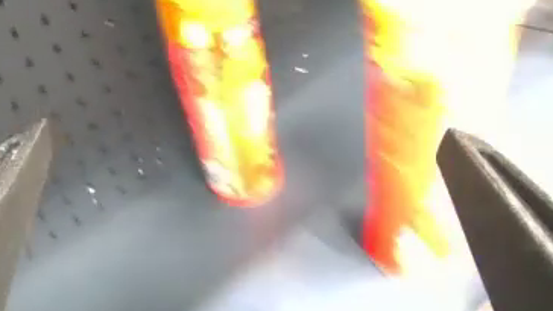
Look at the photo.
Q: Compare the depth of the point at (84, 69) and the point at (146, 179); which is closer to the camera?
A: The closer one is the point at (84, 69).
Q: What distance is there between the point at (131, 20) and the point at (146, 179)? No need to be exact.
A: It's about 15 cm.
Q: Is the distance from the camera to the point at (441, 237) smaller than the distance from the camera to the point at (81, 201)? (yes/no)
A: yes
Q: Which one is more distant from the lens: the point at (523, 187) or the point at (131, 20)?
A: The point at (131, 20) is further.
